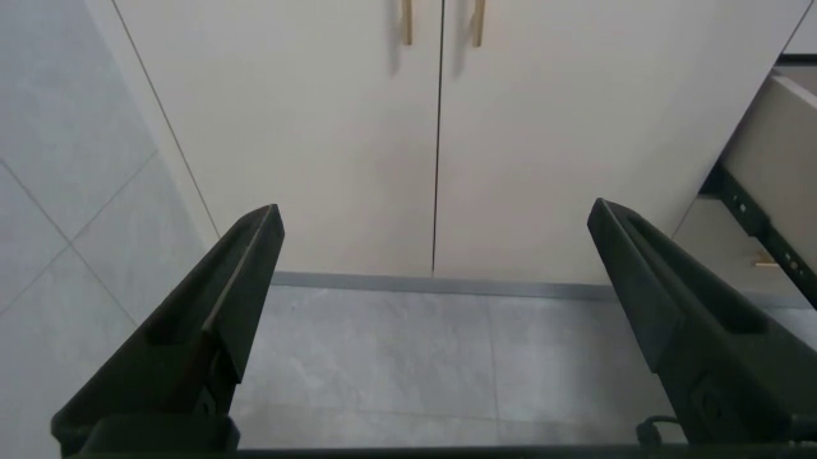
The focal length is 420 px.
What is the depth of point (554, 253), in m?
0.734
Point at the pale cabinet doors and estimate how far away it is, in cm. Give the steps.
Position in the image: (319, 128)
Edge pixels: (178, 138), (435, 138)
Apparent size = 435 - 178 = 257 px
Actual size ≈ 38.2 cm
Depth = focal length × actual size / apparent size = 420 × 38.2 / 257 = 62.4 cm
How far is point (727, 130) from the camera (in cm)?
54.4
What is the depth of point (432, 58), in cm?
51.0
